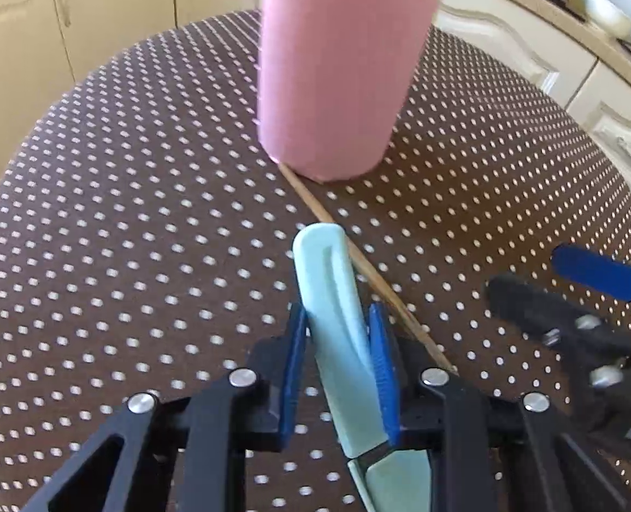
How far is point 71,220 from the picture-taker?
15.3cm

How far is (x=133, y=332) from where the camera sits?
13.3 centimetres

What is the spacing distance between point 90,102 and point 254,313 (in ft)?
0.690

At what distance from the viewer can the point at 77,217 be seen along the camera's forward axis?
0.154m

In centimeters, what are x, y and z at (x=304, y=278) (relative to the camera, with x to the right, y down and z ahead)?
(-0.4, 0.8, 12.4)

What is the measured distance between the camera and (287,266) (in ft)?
0.515

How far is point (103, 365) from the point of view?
0.123 m

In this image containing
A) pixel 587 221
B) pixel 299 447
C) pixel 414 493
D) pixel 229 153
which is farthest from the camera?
pixel 587 221

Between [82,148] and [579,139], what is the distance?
1.496 feet

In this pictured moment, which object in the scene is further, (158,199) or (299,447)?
(158,199)

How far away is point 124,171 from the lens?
17.2 cm

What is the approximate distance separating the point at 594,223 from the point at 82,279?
356 millimetres

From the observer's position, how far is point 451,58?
29.0 centimetres

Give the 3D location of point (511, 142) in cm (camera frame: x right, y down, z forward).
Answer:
(16.2, -9.2, 23.3)

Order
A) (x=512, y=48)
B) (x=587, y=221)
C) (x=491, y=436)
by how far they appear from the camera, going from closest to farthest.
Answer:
1. (x=491, y=436)
2. (x=587, y=221)
3. (x=512, y=48)

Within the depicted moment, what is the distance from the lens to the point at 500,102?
263mm

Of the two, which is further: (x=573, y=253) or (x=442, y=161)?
(x=442, y=161)

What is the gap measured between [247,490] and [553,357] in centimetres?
17.0

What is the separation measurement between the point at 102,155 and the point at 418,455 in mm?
229

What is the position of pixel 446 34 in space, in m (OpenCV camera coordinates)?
(0.160, -0.273, 0.327)

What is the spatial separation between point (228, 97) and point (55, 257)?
0.153m

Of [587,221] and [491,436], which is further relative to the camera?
[587,221]

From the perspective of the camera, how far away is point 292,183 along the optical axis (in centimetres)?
17.9
